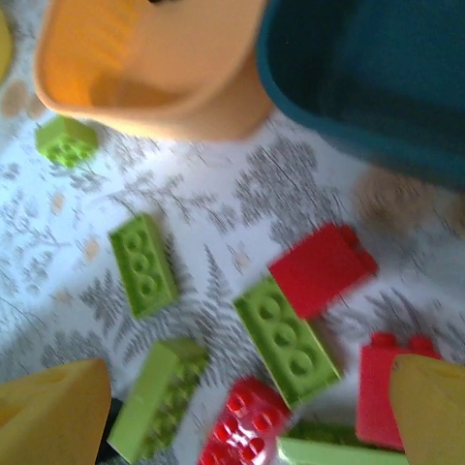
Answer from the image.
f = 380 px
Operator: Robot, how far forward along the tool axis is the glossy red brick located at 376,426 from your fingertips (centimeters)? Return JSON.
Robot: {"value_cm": 3.5}
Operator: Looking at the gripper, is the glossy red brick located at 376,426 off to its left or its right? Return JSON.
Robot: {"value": "right"}
